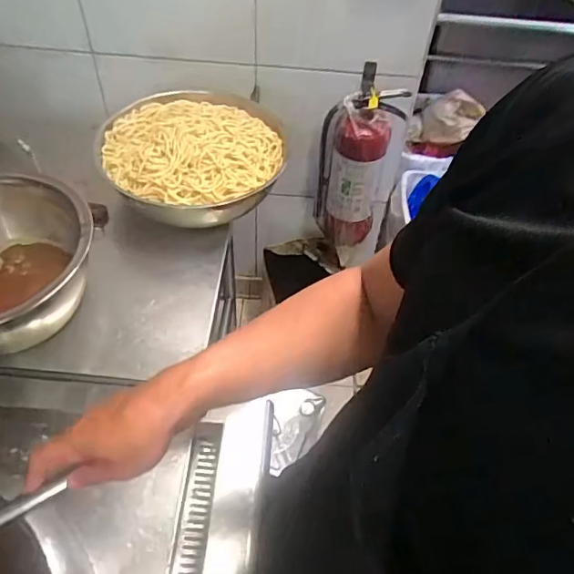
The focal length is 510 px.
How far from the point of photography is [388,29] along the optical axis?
1121 mm

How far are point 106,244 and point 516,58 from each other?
1.564 meters

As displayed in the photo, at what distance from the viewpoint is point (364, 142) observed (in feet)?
3.946

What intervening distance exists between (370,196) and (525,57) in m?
0.961

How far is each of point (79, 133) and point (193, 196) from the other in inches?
26.73

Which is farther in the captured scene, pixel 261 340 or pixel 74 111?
pixel 74 111

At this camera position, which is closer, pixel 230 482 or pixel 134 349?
pixel 134 349

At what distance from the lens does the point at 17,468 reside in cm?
77.5

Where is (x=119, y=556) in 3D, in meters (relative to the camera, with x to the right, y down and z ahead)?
(-0.231, 0.372, 0.711)

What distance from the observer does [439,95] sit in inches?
67.78

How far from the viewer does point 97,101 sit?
4.303 feet

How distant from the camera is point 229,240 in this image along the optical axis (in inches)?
39.12

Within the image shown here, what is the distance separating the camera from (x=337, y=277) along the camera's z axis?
19.73 inches

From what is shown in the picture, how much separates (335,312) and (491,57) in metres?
1.622

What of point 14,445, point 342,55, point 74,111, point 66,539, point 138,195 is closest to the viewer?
point 66,539

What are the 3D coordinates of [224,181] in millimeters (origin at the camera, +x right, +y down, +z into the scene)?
(-111, -187, 915)

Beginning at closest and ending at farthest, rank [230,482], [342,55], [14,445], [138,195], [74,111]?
[14,445] < [138,195] < [230,482] < [342,55] < [74,111]

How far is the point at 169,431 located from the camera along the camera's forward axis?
1.484 ft

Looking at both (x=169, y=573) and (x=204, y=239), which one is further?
(x=204, y=239)

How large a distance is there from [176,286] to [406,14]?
2.481ft

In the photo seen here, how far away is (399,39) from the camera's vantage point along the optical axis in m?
1.147

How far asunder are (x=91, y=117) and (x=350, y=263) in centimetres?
81.2

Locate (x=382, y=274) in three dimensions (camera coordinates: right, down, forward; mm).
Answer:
(91, -12, 492)
